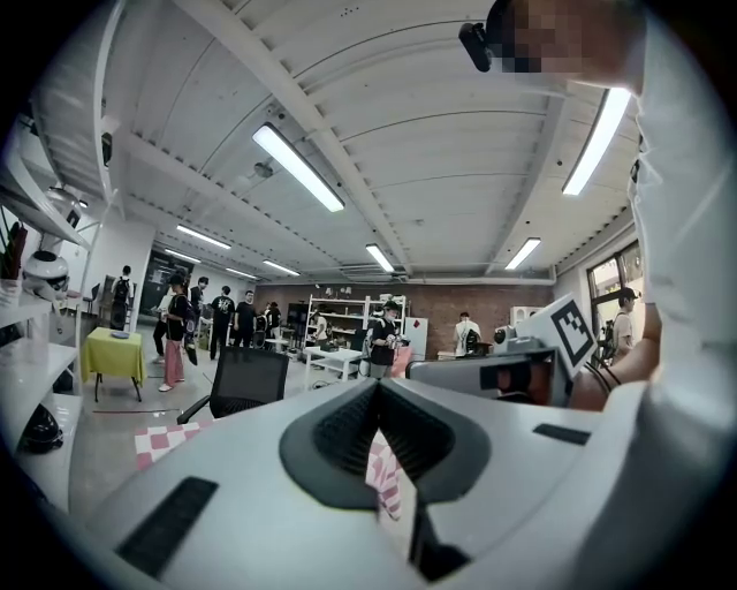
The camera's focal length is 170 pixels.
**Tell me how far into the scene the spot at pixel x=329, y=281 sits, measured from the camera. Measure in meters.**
It's roughly 5.05 m from the lens.

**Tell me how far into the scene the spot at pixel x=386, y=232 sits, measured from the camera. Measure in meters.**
It's roughly 2.78 m from the lens.

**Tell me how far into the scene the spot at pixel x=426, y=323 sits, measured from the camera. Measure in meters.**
It's roughly 3.88 m from the lens.

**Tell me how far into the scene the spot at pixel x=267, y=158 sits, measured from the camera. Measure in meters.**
It's roughly 1.53 m from the lens.

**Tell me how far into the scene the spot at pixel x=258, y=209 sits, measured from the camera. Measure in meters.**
It's roughly 2.52 m from the lens.

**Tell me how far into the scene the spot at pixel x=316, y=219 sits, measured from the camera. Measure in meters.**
It's roughly 2.85 m from the lens.

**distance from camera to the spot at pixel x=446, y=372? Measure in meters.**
0.14 m.

